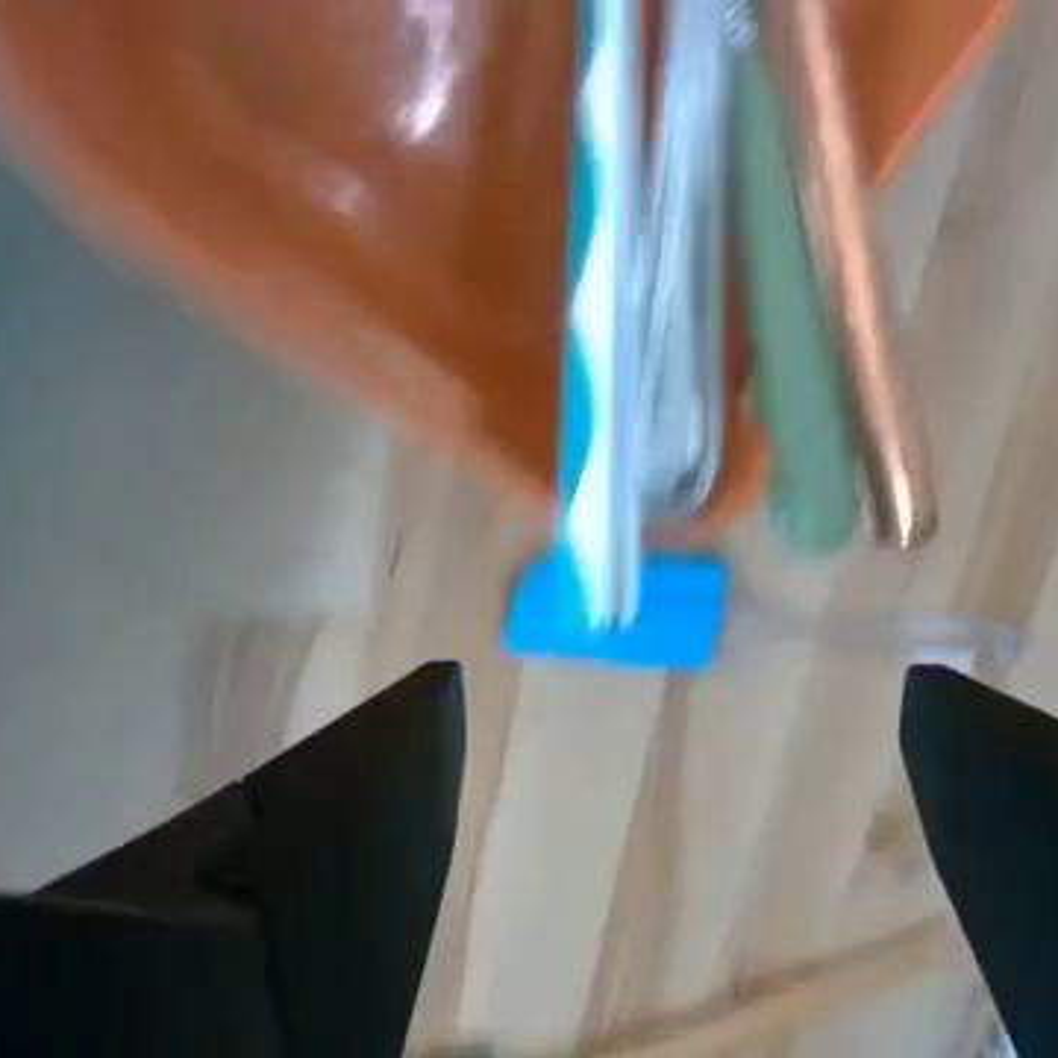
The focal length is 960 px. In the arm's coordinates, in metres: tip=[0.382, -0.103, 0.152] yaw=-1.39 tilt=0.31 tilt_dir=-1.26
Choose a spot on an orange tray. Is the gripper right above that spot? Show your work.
Orange tray: at (304, 148)
Going straight down, the gripper lands at: (564, 559)
Offset right in the image ≈ -0.034 m
Offset up in the image ≈ 0.069 m
Image right, in the arm's axes = (cos(yaw), sin(yaw)) = (cos(-1.39), sin(-1.39)) = (0.180, -0.984)
Image up, in the arm's axes = (-sin(yaw), cos(yaw)) = (0.984, 0.180)
Move = offset right × image right + offset up × image up = -0.034 × (0.180, -0.984) + 0.069 × (0.984, 0.180) = (0.062, 0.046) m
Target = tip + move = (0.382, -0.103) + (0.062, 0.046) = (0.444, -0.057) m
Length of the move = √(0.062² + 0.046²) = 0.077 m
Lined up (within 0.02 m)? 0.077 ≥ 0.02, so no
